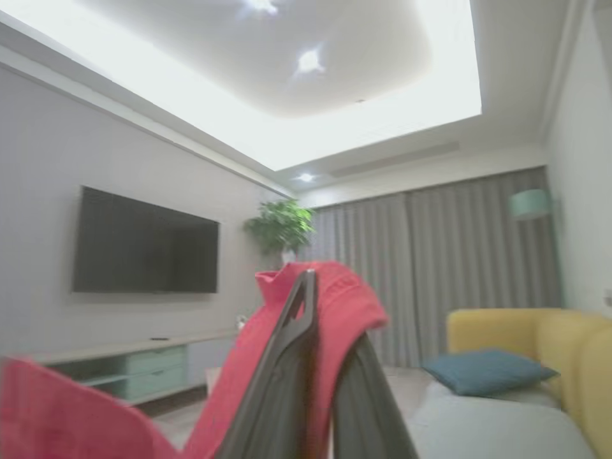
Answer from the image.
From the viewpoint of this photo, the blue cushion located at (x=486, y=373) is 135 centimetres away.
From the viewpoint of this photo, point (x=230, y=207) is 351 centimetres away.
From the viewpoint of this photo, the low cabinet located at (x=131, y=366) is 202 centimetres away.
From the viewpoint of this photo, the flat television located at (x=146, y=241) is 251 centimetres away.
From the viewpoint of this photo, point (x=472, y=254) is 333 centimetres away.
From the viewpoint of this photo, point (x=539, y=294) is 294 centimetres away.
